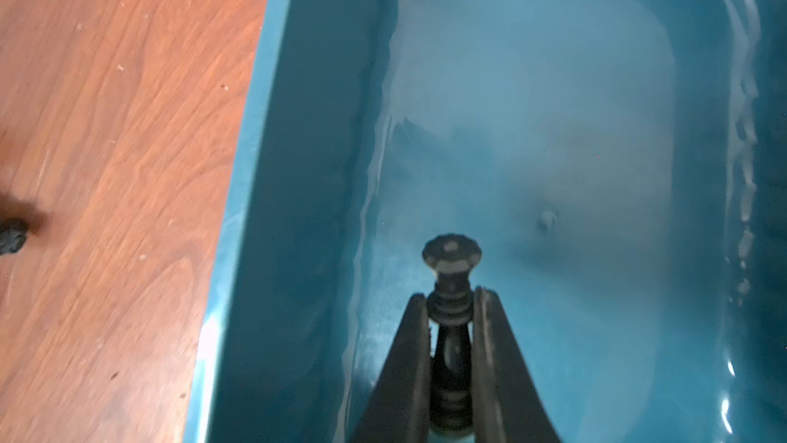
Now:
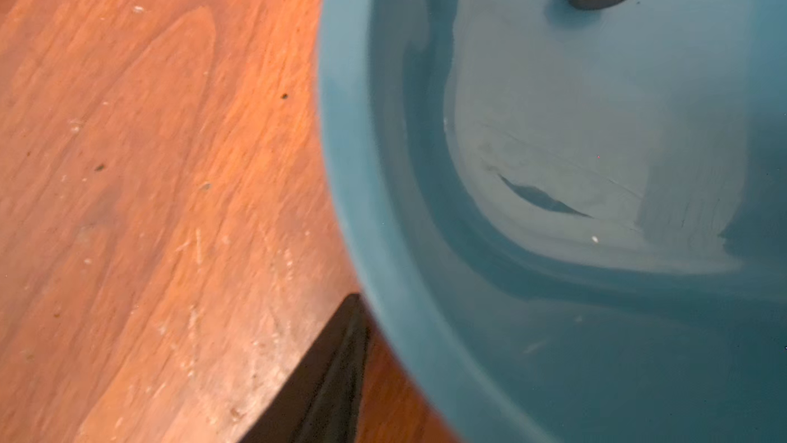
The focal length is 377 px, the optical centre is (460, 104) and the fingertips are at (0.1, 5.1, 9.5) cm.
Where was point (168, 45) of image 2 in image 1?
[162, 286]
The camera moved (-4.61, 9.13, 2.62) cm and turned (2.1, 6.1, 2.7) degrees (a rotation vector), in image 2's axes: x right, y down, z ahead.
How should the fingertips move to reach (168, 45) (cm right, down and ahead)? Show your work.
Match in image 1: (162, 286)
Lens distortion: small
With the camera's turn undone = (162, 286) rotated by (-2.1, -6.1, -2.7) degrees = (94, 339)
Shift in y = 339 - 45 = 294 px
Pixels from centre = 339 - 104 = 235 px
Depth = (focal length * move down - pixels from centre * move ahead) / shift = (377 * 9.13 - 235 * 2.62) / 294 = (3442.01 - 615.7) / 294 = 2826.31 / 294 = 9.6 cm
Right of the camera = (x - centre x) * depth / focal length = (168 - 460) * 9.6 / 377 = -7.4 cm
Down from the camera = (y - centre y) * depth / focal length = (45 - 104) * 9.6 / 377 = -1.5 cm
From the fingertips = (right, down, depth) - fingertips = (-7.4, -1.5, 9.6) - (0.1, 5.1, 9.5) = (-7.5, -6.6, 0.1) cm
Would closing now pinch that exact spot? no
